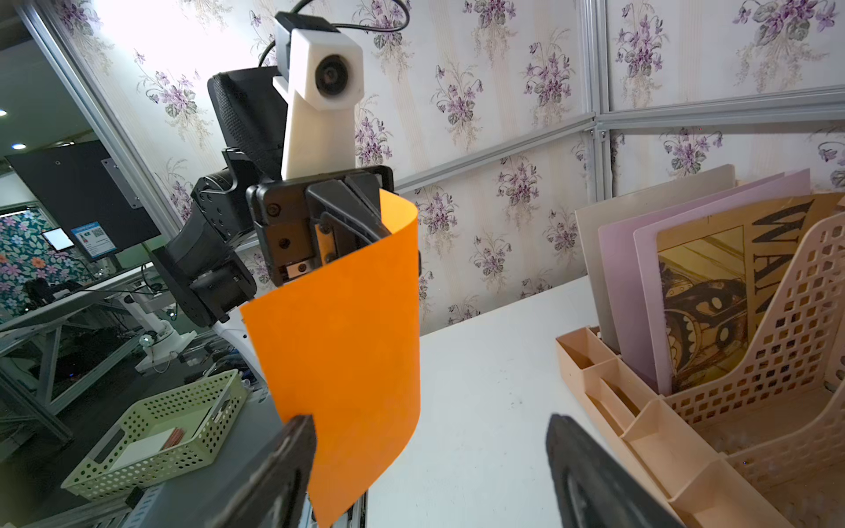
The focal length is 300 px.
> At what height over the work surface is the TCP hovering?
40.8 cm
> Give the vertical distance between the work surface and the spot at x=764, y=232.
25.1 cm
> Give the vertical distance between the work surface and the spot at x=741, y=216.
28.0 cm
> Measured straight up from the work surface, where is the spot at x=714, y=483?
5.5 cm
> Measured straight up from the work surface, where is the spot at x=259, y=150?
50.6 cm
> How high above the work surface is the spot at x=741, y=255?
23.1 cm
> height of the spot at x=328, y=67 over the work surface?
52.9 cm
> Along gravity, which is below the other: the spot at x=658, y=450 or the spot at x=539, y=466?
The spot at x=539, y=466
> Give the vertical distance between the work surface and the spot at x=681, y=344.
14.2 cm
